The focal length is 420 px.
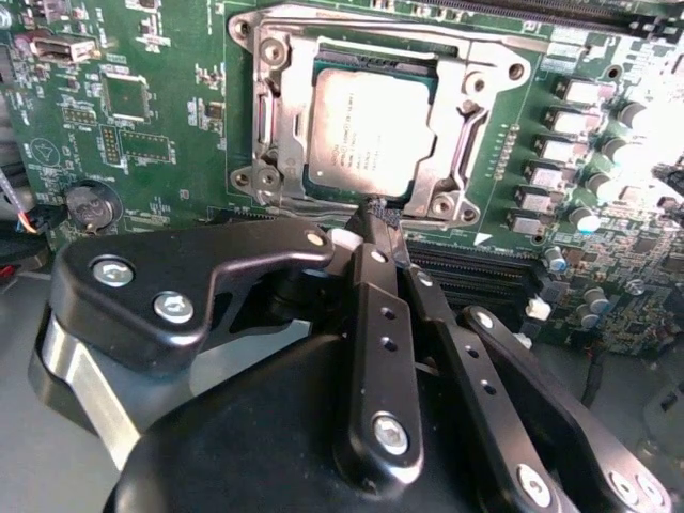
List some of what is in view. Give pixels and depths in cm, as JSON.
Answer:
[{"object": "green circuit board", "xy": [161, 107], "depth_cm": 16.1}, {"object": "cover", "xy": [460, 119], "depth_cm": 14.7}]

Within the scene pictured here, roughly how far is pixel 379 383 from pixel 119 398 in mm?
42

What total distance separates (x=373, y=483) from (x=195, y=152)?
0.15 metres

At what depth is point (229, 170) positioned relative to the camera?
0.567ft

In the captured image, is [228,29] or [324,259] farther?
[228,29]

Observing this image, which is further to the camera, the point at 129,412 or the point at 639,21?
the point at 639,21

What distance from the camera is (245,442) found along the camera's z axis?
6.1 centimetres

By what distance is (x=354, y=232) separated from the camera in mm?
144

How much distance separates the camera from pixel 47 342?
7.6 centimetres

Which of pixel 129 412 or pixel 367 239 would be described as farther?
pixel 367 239

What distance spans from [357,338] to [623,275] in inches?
6.20

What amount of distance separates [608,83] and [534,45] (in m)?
0.03

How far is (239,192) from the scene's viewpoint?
0.584 feet

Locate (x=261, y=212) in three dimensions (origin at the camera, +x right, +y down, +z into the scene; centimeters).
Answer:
(-3.4, -1.8, 18.2)

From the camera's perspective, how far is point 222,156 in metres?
0.17

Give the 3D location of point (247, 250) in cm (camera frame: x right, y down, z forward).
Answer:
(-2.1, -0.1, 9.6)

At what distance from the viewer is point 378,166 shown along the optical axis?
15.7 centimetres

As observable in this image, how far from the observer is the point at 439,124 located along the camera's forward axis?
14.8 centimetres
